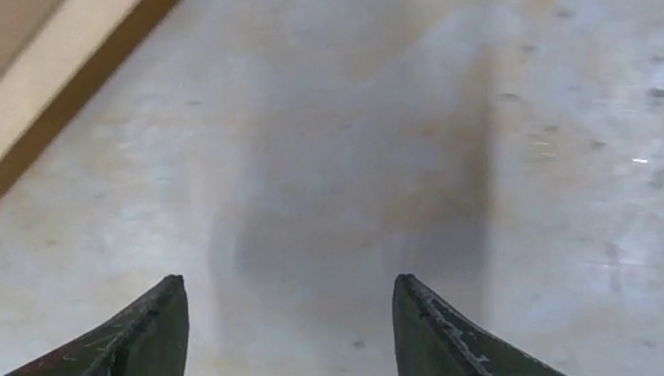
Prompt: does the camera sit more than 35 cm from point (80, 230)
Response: no

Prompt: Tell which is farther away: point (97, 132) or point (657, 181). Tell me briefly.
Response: It's point (97, 132).

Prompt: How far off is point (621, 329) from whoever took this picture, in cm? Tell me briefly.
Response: About 14.6 cm.

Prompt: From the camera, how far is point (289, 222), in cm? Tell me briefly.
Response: 15.6 cm or so.

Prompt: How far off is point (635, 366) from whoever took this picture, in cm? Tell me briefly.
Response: I'd say 14.7 cm.

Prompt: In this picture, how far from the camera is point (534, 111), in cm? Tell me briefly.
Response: Somewhere near 13.9 cm.

